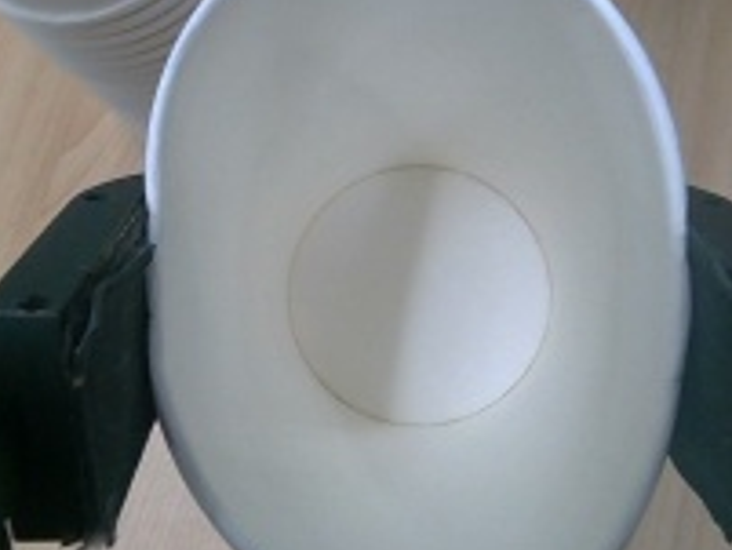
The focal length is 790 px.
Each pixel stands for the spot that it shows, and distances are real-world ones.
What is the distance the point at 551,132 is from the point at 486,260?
0.031 metres

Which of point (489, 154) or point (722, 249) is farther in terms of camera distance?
point (489, 154)

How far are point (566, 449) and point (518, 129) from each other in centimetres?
4.9

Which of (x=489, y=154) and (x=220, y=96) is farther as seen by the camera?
(x=489, y=154)

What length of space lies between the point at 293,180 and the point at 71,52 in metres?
0.090

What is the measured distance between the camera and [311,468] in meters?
0.112

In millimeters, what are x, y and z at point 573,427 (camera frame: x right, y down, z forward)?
(28, 21, 108)

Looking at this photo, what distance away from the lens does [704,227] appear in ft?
0.302

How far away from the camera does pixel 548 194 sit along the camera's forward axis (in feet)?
0.422

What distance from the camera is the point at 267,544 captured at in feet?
0.300

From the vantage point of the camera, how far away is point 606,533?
8.9cm

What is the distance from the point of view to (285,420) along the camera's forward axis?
0.395ft

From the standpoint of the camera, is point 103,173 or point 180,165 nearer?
point 180,165

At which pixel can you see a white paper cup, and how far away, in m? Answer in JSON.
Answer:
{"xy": [416, 336], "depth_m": 0.143}

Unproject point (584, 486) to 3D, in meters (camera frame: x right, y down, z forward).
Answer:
(0.026, 0.026, 0.098)

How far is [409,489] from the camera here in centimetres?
11.6

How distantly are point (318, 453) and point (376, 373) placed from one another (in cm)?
2.8

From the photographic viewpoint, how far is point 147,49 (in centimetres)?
18.6
